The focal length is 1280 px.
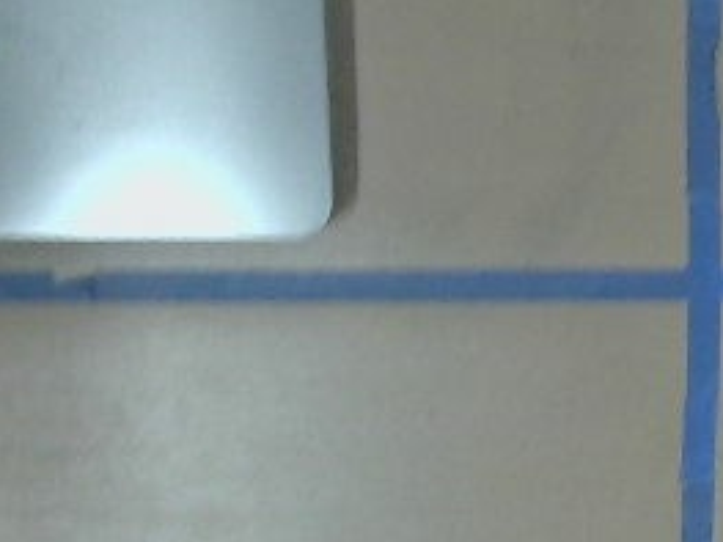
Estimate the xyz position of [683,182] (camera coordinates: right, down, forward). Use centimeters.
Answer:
(9.1, -2.6, 35.8)

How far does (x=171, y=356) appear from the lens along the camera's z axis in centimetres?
39.4

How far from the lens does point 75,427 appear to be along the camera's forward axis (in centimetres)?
40.3

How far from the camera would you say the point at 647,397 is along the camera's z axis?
0.372 metres

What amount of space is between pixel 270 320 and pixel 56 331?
0.210 ft

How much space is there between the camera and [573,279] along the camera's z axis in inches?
14.52

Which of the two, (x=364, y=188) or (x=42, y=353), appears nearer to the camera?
(x=364, y=188)

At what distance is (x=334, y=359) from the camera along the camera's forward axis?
385 millimetres

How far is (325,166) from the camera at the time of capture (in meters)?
0.368

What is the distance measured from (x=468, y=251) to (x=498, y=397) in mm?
45

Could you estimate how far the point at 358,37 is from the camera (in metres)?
0.366

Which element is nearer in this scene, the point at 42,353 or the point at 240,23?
the point at 240,23

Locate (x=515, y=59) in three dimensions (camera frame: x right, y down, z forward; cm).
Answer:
(4.3, -5.9, 36.0)

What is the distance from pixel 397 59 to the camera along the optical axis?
0.365m

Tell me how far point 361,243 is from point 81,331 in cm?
8.8

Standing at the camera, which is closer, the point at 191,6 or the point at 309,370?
the point at 191,6

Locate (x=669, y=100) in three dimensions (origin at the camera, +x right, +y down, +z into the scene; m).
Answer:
(0.086, -0.048, 0.355)

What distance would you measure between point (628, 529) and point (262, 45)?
177 mm

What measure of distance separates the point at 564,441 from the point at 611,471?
0.017m

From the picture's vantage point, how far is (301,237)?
0.379 metres
